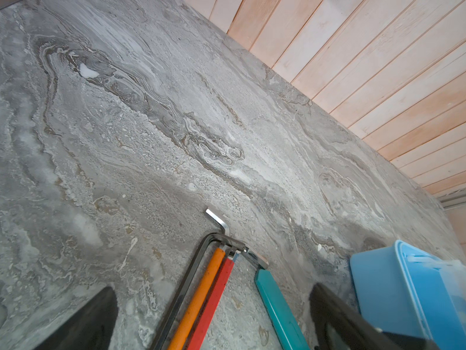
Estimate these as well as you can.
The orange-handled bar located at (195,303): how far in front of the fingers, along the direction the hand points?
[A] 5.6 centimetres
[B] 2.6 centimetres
[A] 5.6 centimetres

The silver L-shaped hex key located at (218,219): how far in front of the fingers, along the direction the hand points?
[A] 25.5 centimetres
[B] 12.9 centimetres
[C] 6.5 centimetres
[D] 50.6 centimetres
[B] 12.9 centimetres

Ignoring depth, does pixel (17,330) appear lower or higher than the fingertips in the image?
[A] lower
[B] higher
[A] lower

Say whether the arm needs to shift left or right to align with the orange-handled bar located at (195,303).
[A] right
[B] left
[B] left

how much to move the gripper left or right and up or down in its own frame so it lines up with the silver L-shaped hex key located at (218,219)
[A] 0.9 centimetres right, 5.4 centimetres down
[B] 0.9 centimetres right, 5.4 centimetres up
[A] 0.9 centimetres right, 5.4 centimetres down

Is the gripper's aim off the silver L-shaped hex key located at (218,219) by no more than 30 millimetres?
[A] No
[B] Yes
[A] No

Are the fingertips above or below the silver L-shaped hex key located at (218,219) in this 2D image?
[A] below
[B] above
[A] below

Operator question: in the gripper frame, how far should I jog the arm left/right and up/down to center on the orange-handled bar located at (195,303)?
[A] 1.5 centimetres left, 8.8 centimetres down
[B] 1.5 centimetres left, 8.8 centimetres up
[A] 1.5 centimetres left, 8.8 centimetres down

